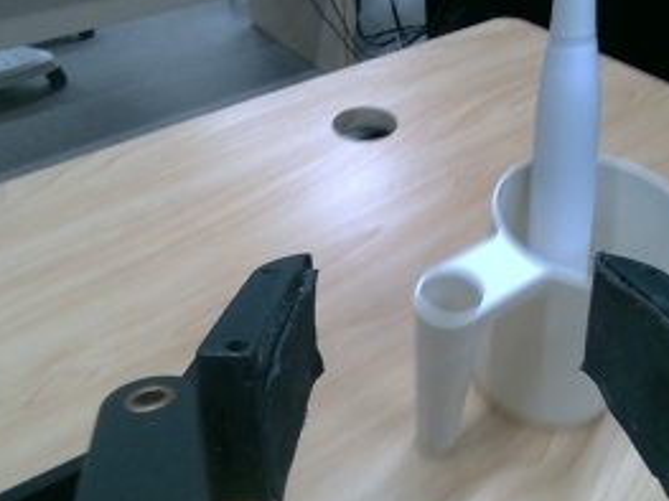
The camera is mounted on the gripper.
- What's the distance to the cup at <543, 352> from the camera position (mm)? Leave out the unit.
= 202
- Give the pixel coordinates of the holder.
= <451, 357>
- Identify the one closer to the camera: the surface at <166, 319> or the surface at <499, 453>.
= surface at <499, 453>
